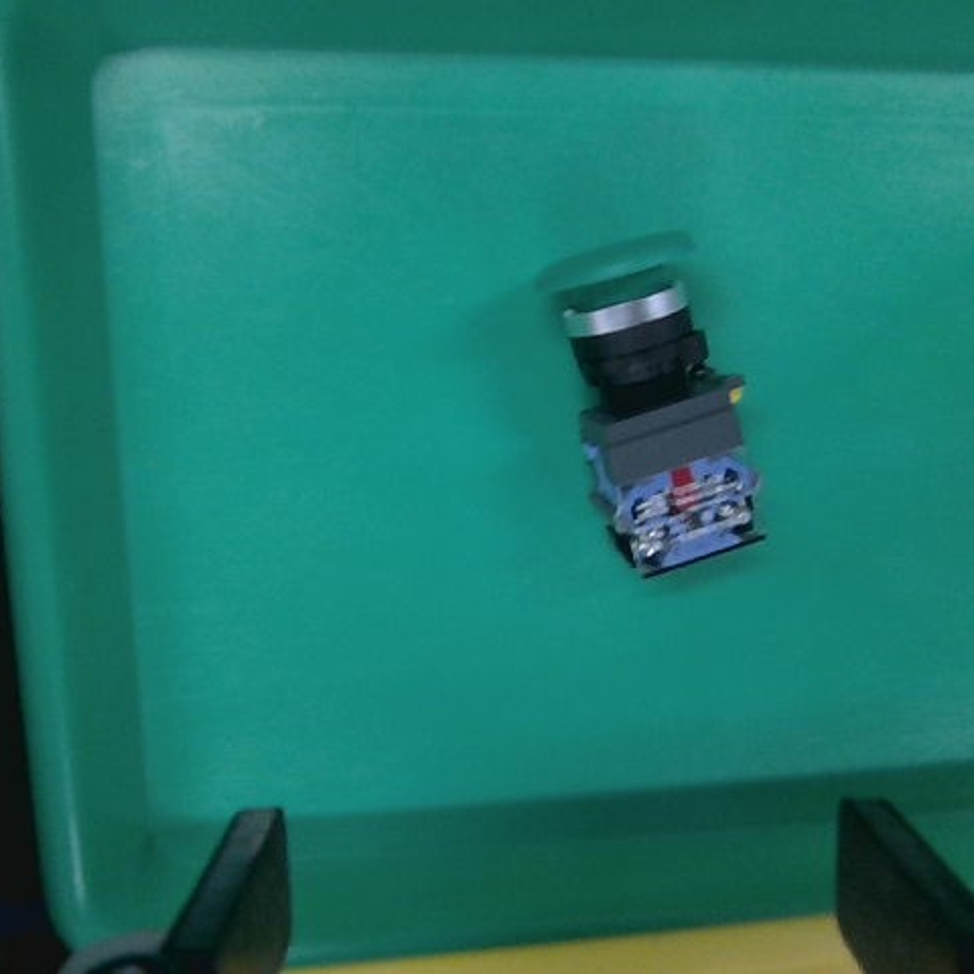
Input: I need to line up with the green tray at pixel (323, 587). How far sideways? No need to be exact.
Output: 0.06 meters to the left
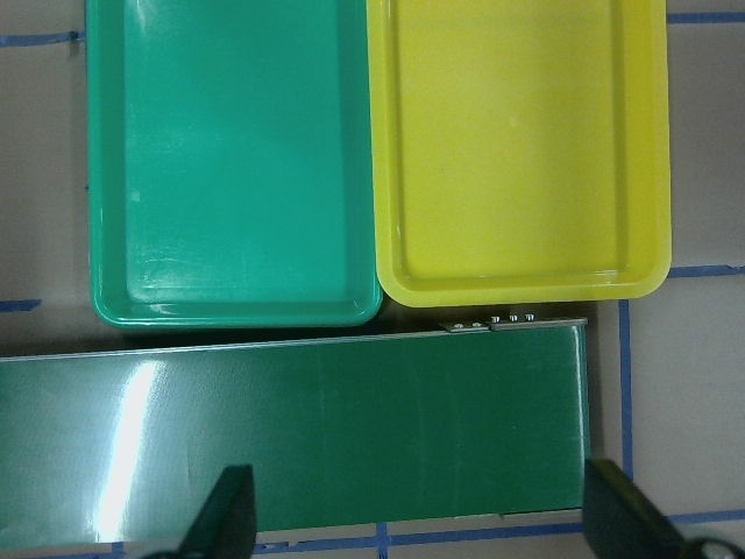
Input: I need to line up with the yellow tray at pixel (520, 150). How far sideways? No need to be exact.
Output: 0.12 meters to the right
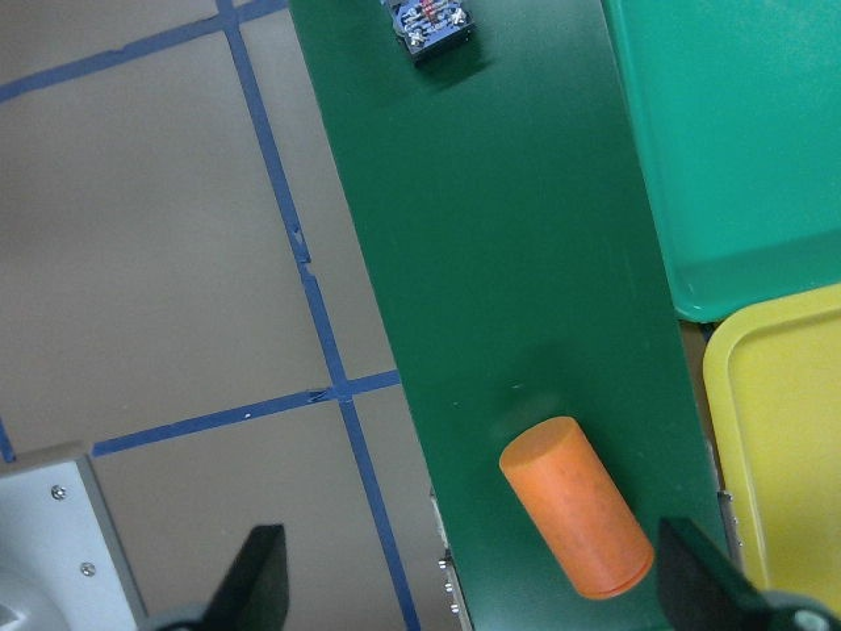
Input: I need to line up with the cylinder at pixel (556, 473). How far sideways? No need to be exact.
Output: 0.05 meters to the right
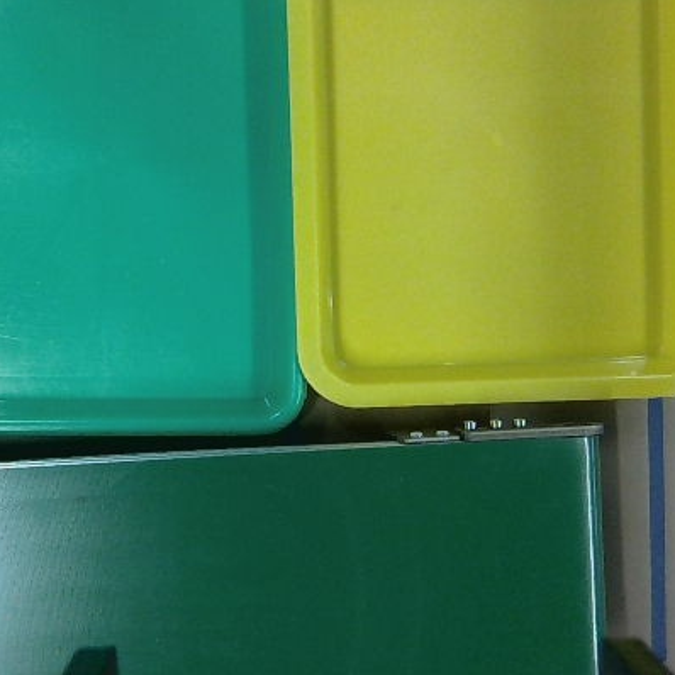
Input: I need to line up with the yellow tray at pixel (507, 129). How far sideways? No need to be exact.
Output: 0.12 meters to the right
